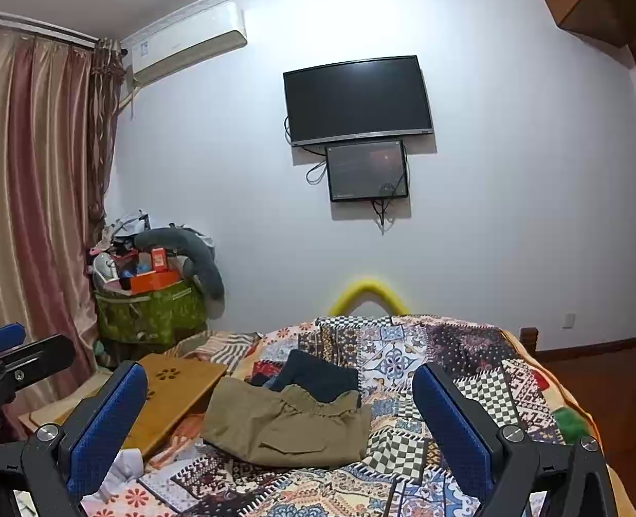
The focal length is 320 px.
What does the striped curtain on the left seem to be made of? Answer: The curtain seems to be made of fabric with a slight sheen.
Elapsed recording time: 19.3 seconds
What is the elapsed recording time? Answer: 19.3 seconds
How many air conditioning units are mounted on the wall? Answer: One air conditioning unit.
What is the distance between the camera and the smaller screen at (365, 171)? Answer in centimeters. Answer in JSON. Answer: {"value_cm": 150.9}
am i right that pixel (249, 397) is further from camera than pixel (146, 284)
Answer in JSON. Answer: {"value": false}
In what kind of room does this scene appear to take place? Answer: The scene appears to take place in a bedroom.
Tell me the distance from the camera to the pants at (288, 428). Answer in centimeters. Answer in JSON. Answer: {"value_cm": 49.6}
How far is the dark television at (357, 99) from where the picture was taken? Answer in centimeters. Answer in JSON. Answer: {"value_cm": 145.3}
